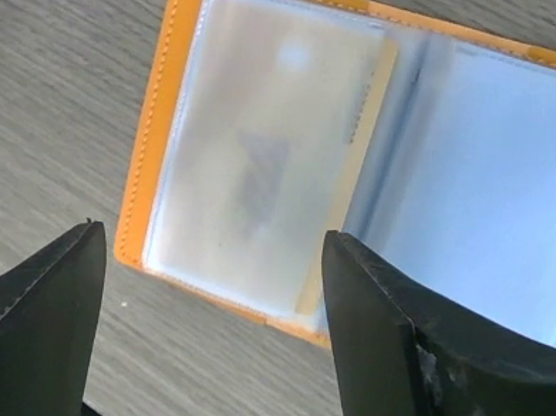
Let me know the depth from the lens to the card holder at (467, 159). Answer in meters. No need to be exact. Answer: 0.17
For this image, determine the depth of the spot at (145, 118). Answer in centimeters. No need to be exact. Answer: 20
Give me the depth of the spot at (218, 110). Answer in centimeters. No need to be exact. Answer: 19
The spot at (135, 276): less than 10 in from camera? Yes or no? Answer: Yes.
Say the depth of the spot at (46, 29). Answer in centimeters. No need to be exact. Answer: 20
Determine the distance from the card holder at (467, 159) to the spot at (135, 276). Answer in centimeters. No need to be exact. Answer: 12
